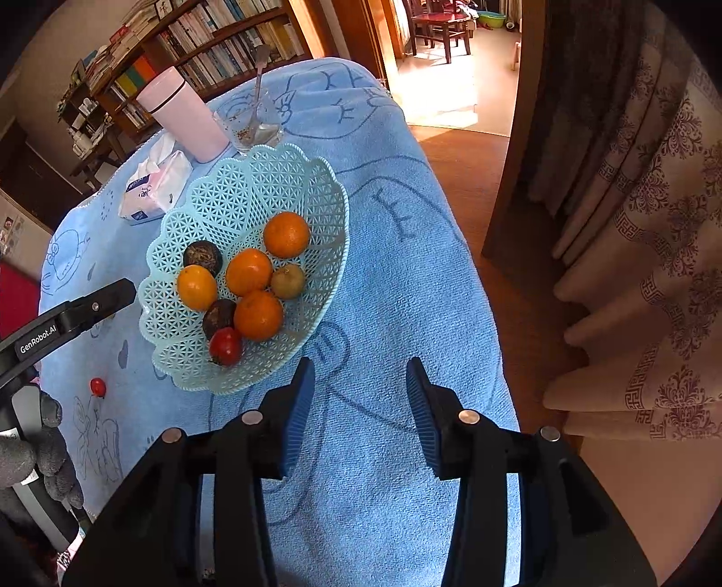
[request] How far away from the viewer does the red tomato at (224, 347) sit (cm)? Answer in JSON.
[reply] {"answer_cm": 18.4}
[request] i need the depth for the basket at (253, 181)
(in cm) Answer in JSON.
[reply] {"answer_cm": 24.1}
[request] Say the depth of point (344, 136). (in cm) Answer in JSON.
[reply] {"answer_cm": 26.7}
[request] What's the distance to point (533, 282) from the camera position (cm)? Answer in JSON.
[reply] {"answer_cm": 80.2}
